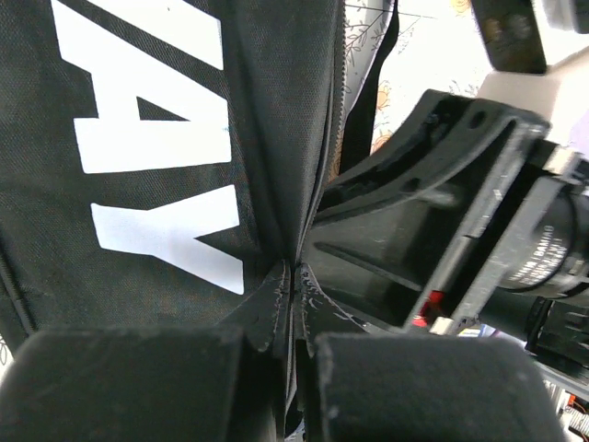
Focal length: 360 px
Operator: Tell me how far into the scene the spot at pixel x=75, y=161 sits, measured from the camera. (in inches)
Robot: Maybe 5.0 in.
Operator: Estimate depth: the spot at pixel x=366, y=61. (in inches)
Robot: Its depth is about 8.7 in.
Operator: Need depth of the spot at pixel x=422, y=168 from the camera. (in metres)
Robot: I'd say 0.141 m.
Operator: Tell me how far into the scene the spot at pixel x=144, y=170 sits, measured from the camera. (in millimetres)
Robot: Somewhere near 139 mm.
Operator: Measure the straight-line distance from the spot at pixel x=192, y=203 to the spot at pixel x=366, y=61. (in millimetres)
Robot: Roughly 145 mm in a straight line.
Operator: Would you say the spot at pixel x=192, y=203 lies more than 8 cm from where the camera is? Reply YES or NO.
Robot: YES.
